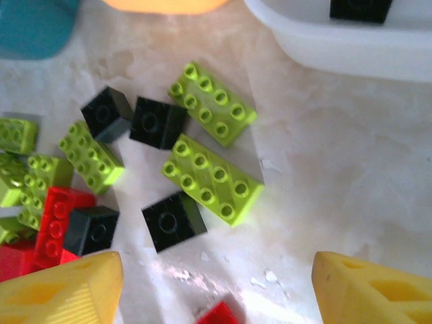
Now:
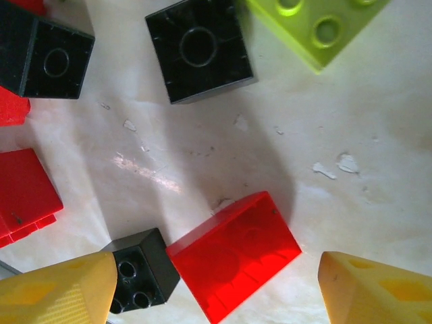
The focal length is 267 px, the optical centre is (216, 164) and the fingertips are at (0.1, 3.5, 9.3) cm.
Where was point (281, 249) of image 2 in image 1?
out of view
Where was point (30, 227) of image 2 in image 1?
out of view
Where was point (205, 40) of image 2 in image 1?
[171, 219]
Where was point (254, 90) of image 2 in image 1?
[208, 235]
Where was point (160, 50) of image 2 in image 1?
[149, 225]
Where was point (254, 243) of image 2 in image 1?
out of view
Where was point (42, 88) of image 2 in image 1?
[90, 248]
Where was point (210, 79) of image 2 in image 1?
[177, 236]
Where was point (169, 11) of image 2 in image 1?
[153, 206]
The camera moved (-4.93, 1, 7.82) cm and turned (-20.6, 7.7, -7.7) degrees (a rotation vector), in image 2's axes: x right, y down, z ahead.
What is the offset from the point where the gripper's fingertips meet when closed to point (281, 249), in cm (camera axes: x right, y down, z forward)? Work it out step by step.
In image 1: out of view, so can't triangulate
Depth ≈ 11.2 cm
Right of the camera = (x - centre x) * depth / focal length = (281 - 216) * 11.2 / 267 = 2.7 cm
Down from the camera = (y - centre y) * depth / focal length = (249 - 164) * 11.2 / 267 = 3.6 cm
Offset = (right, down, depth) - fingertips = (2.7, 3.6, 11.2) - (0.1, 3.5, 9.3) = (2.6, 0.1, 1.9) cm
Would the fingertips close on that exact spot? no
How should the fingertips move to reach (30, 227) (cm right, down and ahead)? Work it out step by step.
In image 1: out of view, so can't triangulate
Depth ≈ 13.4 cm
Right of the camera ≈ -9.5 cm
Down from the camera ≈ 3.2 cm
Offset = (right, down, depth) - fingertips = (-9.5, 3.2, 13.4) - (0.1, 3.5, 9.3) = (-9.6, -0.3, 4.1) cm
Would the fingertips close on that exact spot? no
